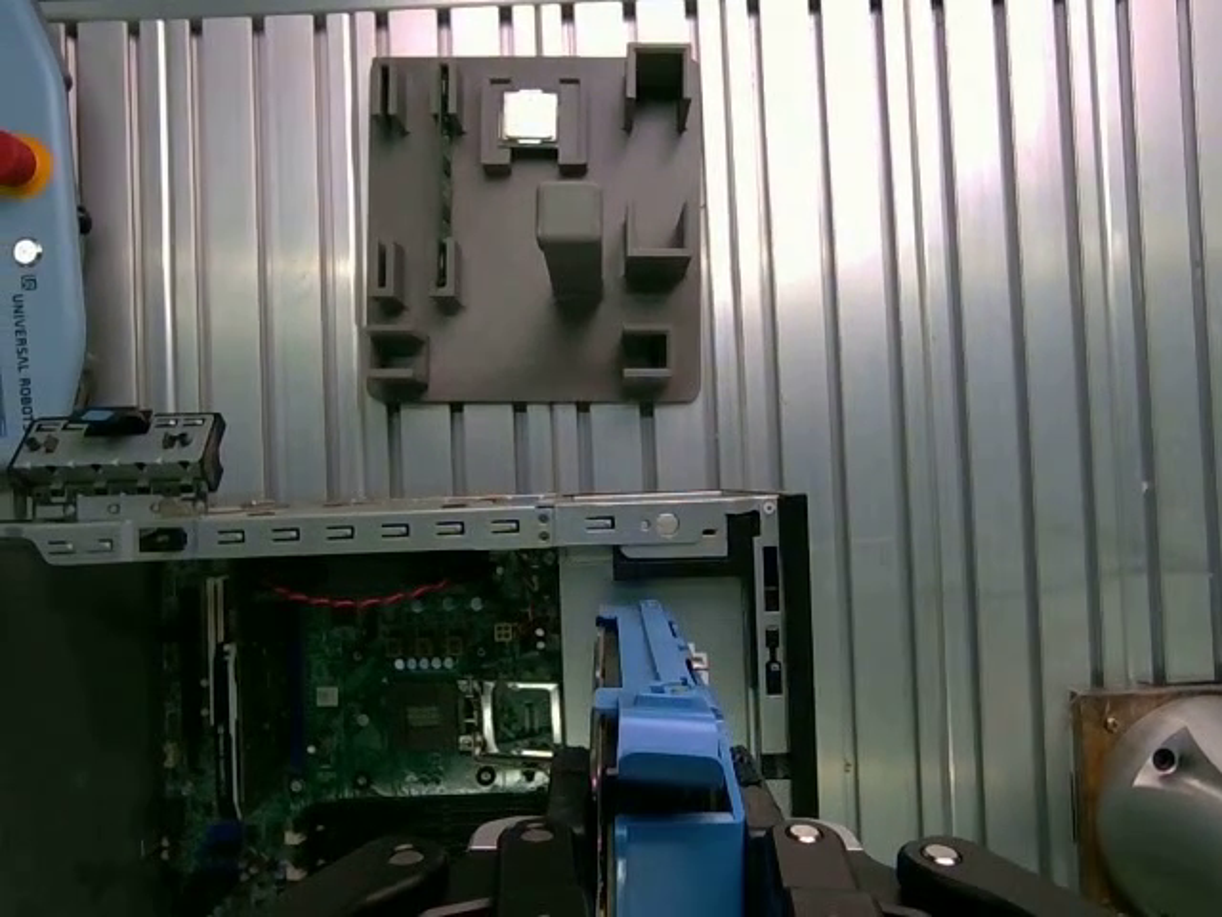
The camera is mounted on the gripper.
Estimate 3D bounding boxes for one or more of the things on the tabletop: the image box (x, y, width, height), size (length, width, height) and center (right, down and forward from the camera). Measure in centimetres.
gray plastic fixture plate: [363, 46, 340, 357], [21.4, 20.4, 14.5], [-4.7, -14.5, 40.5] cm

